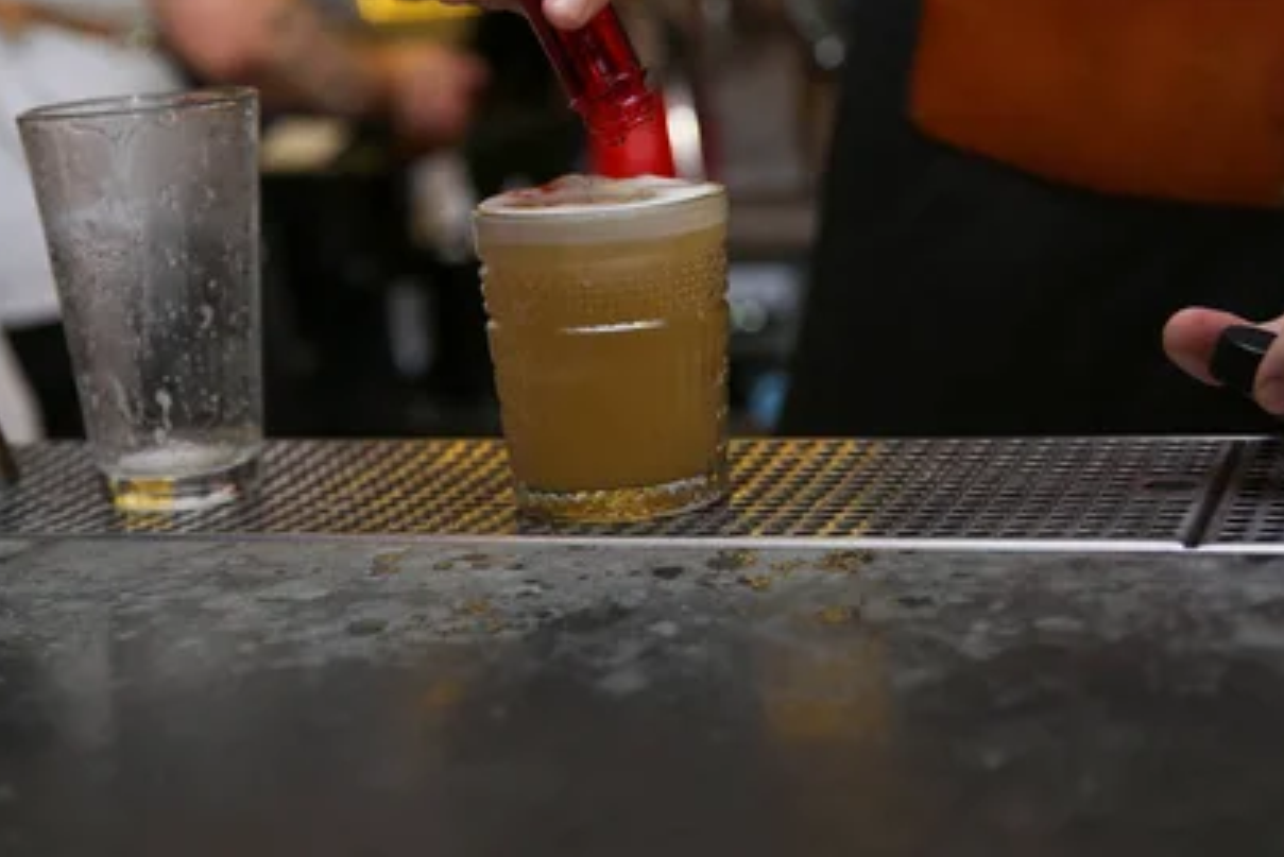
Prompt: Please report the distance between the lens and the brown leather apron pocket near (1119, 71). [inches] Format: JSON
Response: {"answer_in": 58.6}

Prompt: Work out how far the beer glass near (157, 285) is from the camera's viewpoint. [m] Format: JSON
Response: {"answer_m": 1.211}

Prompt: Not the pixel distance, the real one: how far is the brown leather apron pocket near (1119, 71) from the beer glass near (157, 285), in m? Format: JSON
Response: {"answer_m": 0.476}

